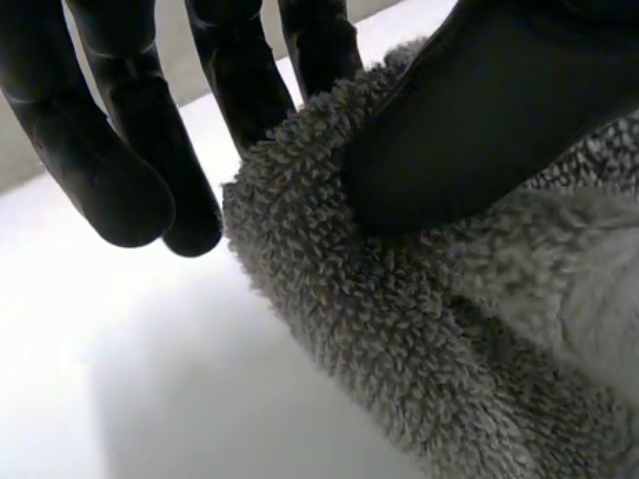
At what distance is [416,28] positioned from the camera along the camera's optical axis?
53.7 cm

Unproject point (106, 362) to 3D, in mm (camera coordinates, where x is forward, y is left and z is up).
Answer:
(230, 93, -54)

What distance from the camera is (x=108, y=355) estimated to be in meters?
0.23

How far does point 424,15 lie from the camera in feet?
1.86

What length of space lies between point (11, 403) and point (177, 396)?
3.33 inches

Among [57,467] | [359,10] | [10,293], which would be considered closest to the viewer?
[57,467]

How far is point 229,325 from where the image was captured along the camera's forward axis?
0.750 ft

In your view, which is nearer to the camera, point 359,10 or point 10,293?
point 10,293

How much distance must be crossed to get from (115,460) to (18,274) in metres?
0.20

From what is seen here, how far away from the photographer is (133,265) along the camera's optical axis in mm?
296

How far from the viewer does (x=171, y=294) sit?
260 millimetres

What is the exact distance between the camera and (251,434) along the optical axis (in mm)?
181

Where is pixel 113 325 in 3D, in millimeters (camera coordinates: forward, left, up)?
(253, 99, -41)

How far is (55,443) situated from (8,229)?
278 mm

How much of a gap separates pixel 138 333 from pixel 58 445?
6.0 centimetres

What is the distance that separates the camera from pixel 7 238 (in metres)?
0.40

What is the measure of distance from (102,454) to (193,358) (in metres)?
0.05

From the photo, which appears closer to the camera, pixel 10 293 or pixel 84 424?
pixel 84 424

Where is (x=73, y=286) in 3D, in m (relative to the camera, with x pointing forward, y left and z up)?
(0.298, 0.139, -0.027)

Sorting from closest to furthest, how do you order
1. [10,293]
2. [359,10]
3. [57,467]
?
[57,467] < [10,293] < [359,10]

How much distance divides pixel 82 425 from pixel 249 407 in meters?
0.07

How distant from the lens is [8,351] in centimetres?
26.3
